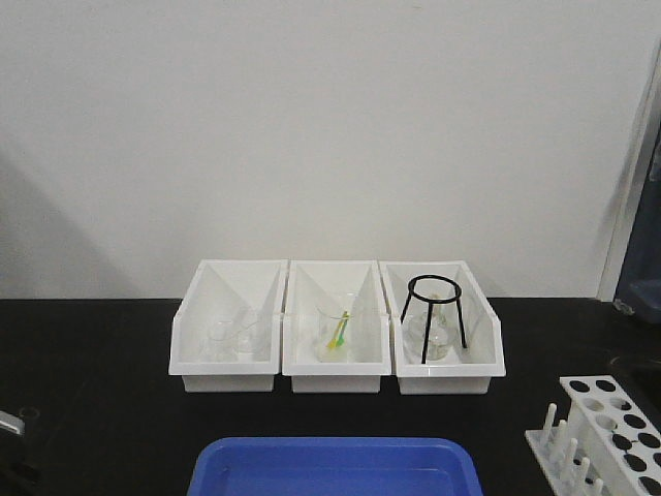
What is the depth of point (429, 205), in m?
0.923
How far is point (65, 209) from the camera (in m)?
0.928
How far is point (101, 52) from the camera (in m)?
0.816
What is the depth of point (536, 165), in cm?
90.3
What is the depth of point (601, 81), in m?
0.839
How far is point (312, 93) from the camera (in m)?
0.844
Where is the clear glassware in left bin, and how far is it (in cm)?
(227, 339), 85.6 cm
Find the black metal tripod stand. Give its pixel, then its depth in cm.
(411, 287), 89.9 cm
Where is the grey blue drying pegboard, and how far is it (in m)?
(639, 284), 0.950 m
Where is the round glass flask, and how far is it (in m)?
(439, 346), 0.838 m
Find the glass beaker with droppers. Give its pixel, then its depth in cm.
(336, 316), 92.2 cm
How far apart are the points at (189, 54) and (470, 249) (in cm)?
60.2
